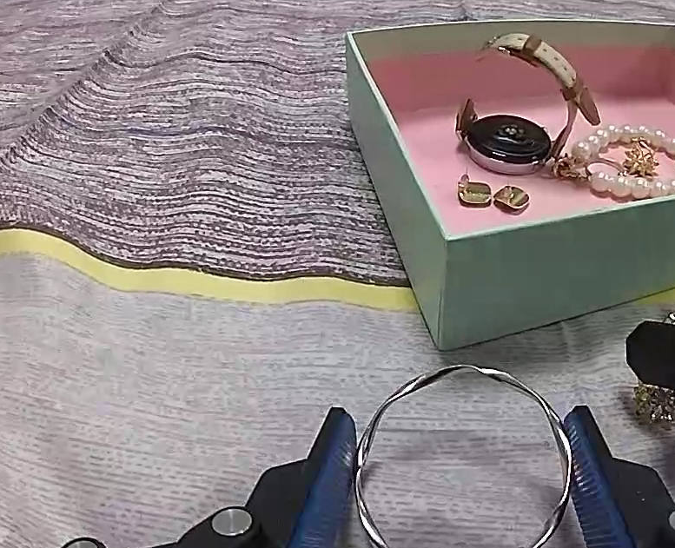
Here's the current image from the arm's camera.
How far does the camera sit from the spot at column 95, row 217? (Unit: inches) Answer in a sentence.
From the lens, the spot at column 95, row 217 is about 8.1 inches away.

What's the additional depth of the spot at column 201, row 47 compared with the spot at column 626, row 132? (Unit: inches) Answer in a sentence.
The spot at column 201, row 47 is more remote from the camera than the spot at column 626, row 132 by 3.0 inches.

How far off is the spot at column 453, row 168 from whoever took this picture? (Unit: inches) Answer in a sentence.
The depth of the spot at column 453, row 168 is 9.1 inches.

Looking from the camera, how much further away is the spot at column 309, row 116 than the spot at column 362, row 488? (Unit: inches) Answer in a sentence.
The front-to-back separation from the spot at column 362, row 488 back to the spot at column 309, row 116 is 5.2 inches.

Give the depth of the spot at column 639, row 219 relative to the camera. (Unit: inches) Answer in a sentence.
The camera sees the spot at column 639, row 219 at a depth of 5.5 inches.

Distance from the spot at column 95, row 217 to the spot at column 453, row 168? (Unit: inches) Answer in a sentence.
The direct distance between the spot at column 453, row 168 and the spot at column 95, row 217 works out to 6.2 inches.

